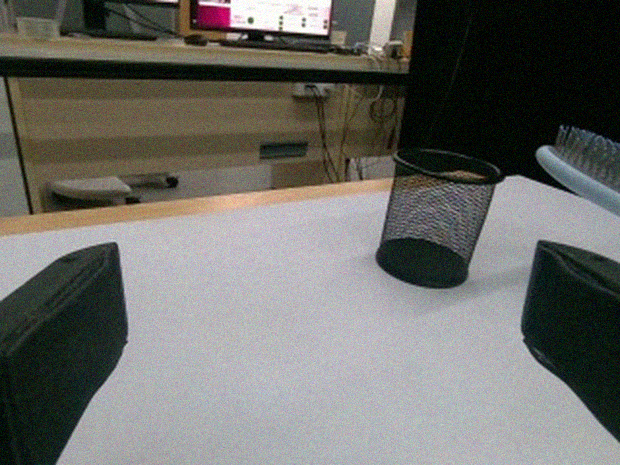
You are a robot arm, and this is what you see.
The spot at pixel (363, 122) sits 180.7 cm from the camera.
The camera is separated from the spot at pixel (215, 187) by 228.0 cm.
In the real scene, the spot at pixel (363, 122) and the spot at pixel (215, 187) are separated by 90.5 cm, point to point.
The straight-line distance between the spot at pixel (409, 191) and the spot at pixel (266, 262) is 13.5 cm.
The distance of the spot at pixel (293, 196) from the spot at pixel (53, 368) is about 53.2 cm.
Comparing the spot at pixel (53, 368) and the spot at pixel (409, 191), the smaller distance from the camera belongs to the spot at pixel (53, 368).
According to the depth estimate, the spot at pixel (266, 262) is 37.1 cm from the camera.
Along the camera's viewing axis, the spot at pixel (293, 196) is 58.9 cm out.
